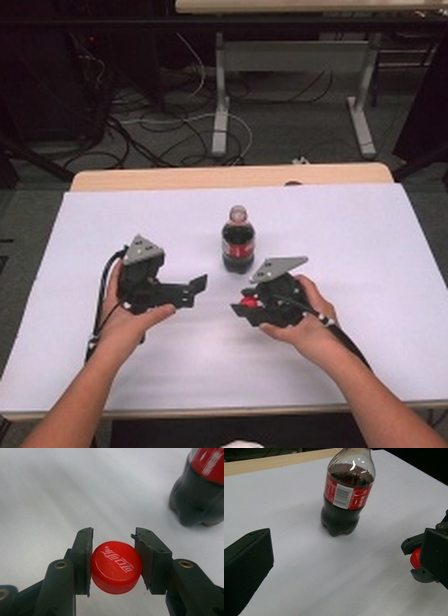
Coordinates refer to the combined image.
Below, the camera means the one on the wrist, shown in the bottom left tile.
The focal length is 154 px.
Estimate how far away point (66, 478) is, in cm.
21.6
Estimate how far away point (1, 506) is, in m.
0.196
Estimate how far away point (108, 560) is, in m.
0.084
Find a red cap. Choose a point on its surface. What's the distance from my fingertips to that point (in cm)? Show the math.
Where the fingertips would meet: at (112, 543), depth ~ 11.2 cm
Red cap: at (116, 566), depth ~ 8.2 cm
Forward = object depth - fingertip depth = 8.2 - 11.2 = -3.0 cm
Right of the fingertips ~ 0.0 cm
Down from the fingertips ~ 1.1 cm
Straight-line distance = sqrt(forward**2 + right**2 + down**2) = sqrt((-3.0)**2 + 0.0**2 + 1.1**2) = 3.2 cm
